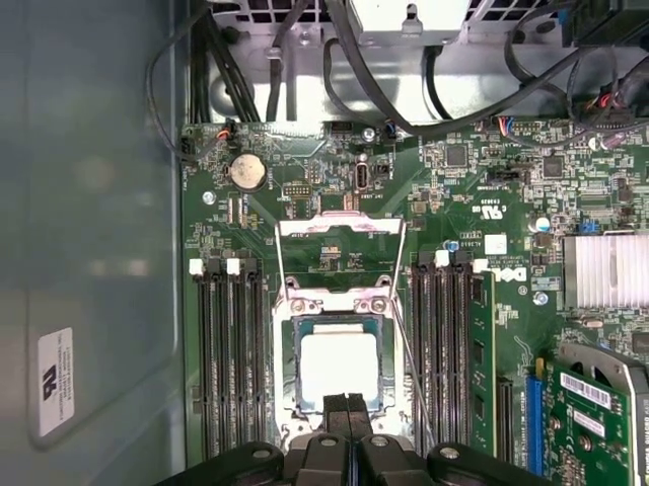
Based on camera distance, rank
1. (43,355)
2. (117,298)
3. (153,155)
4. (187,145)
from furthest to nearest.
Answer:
(187,145) > (153,155) > (117,298) > (43,355)

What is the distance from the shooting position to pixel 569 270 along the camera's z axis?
9.14 inches

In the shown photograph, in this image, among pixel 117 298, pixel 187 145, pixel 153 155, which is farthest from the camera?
pixel 187 145

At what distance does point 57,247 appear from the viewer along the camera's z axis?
12.7 cm

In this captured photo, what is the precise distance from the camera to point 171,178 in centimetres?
22.8

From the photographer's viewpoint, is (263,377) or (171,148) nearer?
(171,148)

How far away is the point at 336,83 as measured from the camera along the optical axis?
0.252 m

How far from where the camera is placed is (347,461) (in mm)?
97

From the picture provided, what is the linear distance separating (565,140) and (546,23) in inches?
3.00

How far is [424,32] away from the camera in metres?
0.159

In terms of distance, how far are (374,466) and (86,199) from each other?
128 mm

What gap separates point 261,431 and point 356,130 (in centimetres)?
18.6

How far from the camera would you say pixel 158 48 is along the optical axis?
0.208 meters

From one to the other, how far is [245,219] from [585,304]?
0.663 feet

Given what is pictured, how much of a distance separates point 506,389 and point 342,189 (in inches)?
5.83

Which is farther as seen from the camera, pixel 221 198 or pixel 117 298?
pixel 221 198

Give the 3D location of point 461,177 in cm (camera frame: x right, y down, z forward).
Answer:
(8.3, -4.1, 23.8)

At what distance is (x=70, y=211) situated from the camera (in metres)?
0.133

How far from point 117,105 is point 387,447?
0.163 meters

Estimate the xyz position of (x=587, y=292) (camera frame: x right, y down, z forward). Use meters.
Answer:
(0.152, 0.026, 0.228)

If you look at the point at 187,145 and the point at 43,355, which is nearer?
the point at 43,355

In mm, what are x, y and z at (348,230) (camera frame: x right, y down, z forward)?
(15, -10, 236)

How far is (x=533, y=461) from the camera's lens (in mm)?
230
